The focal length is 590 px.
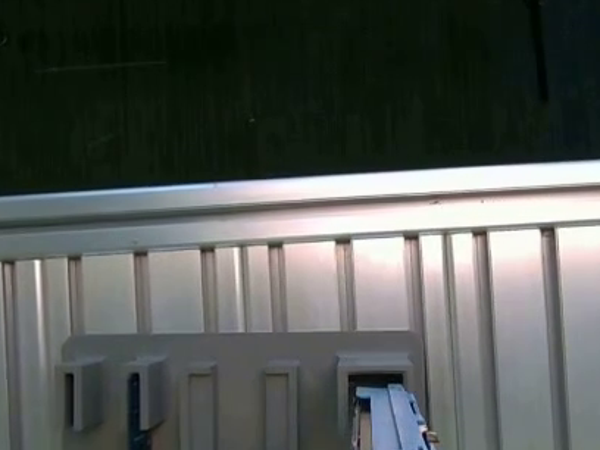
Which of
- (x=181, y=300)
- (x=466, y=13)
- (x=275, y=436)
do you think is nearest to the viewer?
(x=275, y=436)

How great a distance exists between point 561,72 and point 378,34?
373 millimetres

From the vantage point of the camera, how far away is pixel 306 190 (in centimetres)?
34.2

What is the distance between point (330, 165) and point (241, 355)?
87.5cm

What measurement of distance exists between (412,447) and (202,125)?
1.092 metres

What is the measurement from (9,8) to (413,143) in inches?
34.07

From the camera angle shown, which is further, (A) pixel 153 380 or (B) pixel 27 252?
(B) pixel 27 252

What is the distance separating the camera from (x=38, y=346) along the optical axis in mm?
349

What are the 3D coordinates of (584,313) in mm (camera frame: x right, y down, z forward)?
(165, 51, 320)

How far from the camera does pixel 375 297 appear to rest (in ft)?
1.091

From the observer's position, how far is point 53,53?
126.2 centimetres

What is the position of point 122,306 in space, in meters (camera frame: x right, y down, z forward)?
(-0.102, 0.048, 0.346)

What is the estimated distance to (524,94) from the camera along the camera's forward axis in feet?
3.777

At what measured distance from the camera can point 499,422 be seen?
317 mm

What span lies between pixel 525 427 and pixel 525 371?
0.106 ft

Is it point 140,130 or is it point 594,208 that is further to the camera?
point 140,130

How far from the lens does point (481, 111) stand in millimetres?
1156

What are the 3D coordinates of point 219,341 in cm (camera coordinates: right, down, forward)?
(-4.5, 6.6, 33.0)

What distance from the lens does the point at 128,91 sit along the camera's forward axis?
1.236 metres

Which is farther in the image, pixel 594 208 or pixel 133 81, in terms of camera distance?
pixel 133 81

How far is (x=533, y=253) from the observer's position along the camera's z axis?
0.327 meters

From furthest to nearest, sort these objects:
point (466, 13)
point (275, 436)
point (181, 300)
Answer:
point (466, 13), point (181, 300), point (275, 436)

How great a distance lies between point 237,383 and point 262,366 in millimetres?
17
